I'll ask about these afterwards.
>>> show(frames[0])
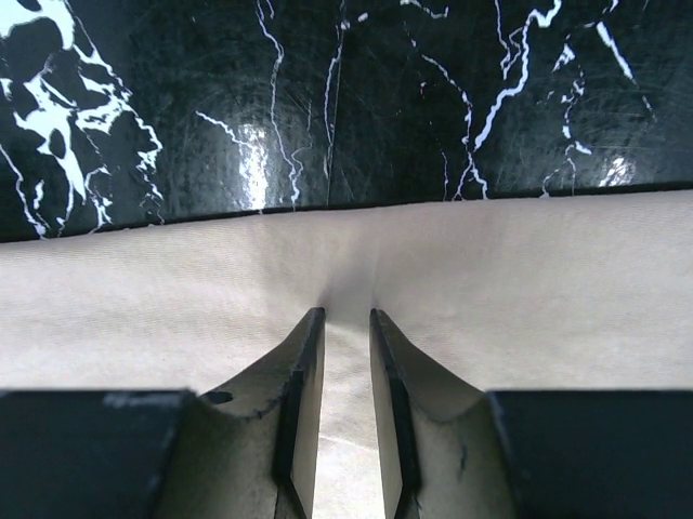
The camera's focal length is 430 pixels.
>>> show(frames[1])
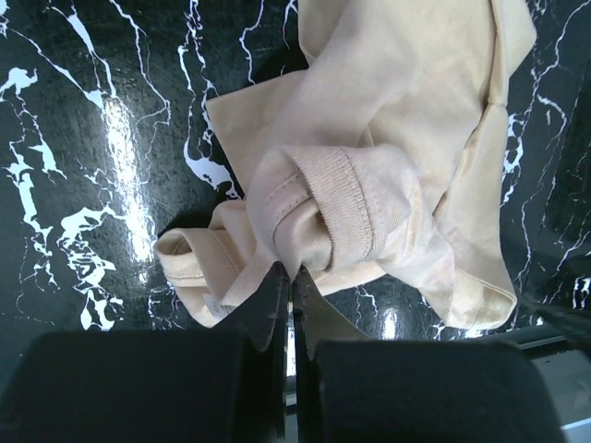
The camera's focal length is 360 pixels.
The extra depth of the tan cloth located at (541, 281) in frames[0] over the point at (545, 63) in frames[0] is 3 cm.
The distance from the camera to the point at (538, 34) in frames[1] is 24 cm.
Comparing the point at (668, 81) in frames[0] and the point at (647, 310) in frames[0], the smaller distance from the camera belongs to the point at (668, 81) in frames[0].
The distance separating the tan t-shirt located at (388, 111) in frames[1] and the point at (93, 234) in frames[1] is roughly 18 cm.
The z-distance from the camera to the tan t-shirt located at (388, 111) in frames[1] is 19 cm.
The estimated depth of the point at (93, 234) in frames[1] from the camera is 21 cm.
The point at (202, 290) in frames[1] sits 22 cm from the camera.
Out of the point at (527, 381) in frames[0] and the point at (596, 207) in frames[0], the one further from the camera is the point at (527, 381) in frames[0].
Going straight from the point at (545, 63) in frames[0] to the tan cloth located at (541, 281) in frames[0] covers 7 cm.
